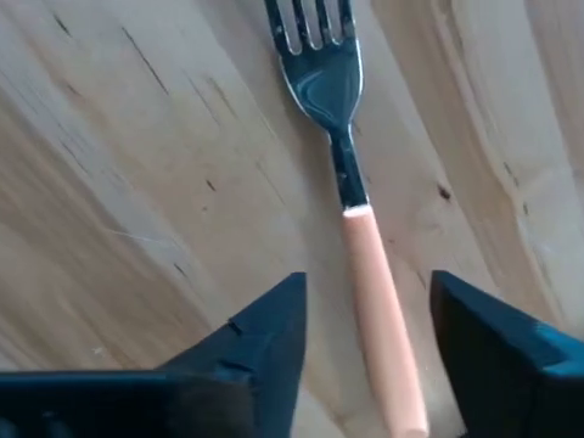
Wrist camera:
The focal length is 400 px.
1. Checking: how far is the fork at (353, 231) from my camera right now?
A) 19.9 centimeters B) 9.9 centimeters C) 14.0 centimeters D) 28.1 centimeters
C
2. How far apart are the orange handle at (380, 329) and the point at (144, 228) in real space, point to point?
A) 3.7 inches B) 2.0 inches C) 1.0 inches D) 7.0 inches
A
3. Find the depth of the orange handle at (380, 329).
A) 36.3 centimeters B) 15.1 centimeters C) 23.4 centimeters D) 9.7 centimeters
B
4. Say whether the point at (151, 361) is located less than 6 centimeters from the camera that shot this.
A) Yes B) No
B
